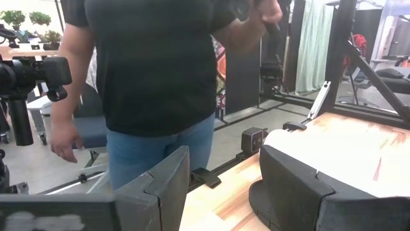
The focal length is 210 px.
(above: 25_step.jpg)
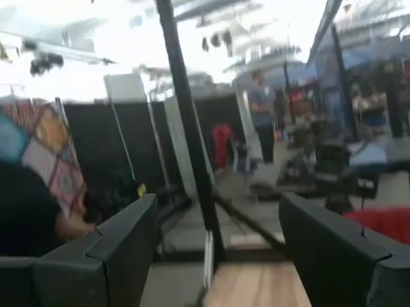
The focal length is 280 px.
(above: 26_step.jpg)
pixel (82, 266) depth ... 4.9 centimetres.
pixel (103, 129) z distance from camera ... 304.7 centimetres.
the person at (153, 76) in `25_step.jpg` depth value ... 49.7 centimetres.
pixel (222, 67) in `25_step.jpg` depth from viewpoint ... 290.5 centimetres.
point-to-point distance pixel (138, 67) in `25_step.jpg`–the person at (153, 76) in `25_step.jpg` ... 4.2 centimetres.
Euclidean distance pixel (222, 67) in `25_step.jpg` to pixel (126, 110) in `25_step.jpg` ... 251.2 centimetres.
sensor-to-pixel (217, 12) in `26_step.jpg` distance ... 358.5 centimetres.
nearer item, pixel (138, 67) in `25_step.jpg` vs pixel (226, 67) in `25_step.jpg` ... Pixel (138, 67) in `25_step.jpg`.
